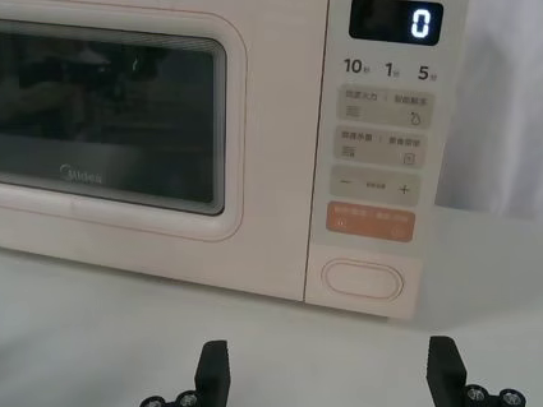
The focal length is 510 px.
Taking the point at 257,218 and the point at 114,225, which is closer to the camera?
the point at 257,218

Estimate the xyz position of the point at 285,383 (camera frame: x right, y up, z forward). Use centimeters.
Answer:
(0.9, -11.5, 32.6)

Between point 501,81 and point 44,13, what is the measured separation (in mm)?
501

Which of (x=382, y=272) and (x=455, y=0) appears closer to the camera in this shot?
(x=455, y=0)

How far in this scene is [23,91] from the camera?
0.369 metres

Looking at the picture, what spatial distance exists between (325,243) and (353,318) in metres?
0.074

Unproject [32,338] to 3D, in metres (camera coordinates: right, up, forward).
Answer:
(-0.162, -0.092, 0.355)

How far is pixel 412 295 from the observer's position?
0.358 metres

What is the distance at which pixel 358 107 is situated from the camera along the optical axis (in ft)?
1.026

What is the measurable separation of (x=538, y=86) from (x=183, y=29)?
0.459 m

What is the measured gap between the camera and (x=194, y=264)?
1.288 feet

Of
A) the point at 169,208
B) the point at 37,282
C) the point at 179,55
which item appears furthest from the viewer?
the point at 37,282

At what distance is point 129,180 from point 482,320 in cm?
29.4

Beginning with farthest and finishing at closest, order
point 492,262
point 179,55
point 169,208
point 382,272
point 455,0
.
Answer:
point 492,262 > point 169,208 > point 382,272 > point 179,55 > point 455,0

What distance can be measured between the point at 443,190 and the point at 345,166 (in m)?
0.381

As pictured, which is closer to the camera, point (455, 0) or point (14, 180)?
point (455, 0)

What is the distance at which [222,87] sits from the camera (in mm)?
334

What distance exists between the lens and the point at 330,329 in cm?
37.5

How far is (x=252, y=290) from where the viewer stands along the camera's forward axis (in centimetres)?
38.9

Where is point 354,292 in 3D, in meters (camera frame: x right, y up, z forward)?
(0.061, -0.065, 0.367)

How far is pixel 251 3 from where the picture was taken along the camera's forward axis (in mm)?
305

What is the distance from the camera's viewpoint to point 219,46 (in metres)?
0.323

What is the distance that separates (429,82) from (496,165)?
388 millimetres
